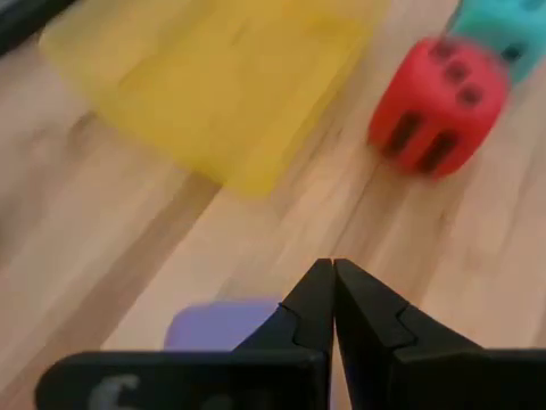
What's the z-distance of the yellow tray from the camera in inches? It's about 13.2 inches away.
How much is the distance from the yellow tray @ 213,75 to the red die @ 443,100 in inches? Somewhere around 7.9 inches.
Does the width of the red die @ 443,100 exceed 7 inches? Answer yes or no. No
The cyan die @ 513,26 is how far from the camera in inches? Roughly 11.8 inches.
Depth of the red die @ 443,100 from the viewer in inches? Roughly 9.8 inches.
